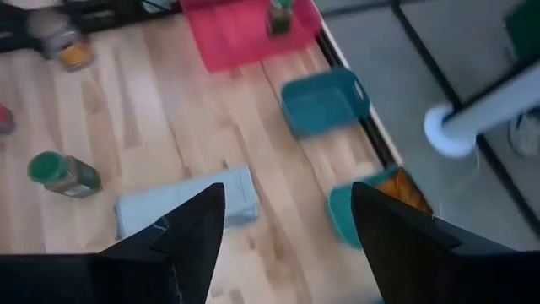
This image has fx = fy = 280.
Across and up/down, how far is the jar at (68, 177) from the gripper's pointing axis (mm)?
left: 291; down: 113
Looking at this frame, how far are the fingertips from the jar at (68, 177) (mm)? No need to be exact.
398
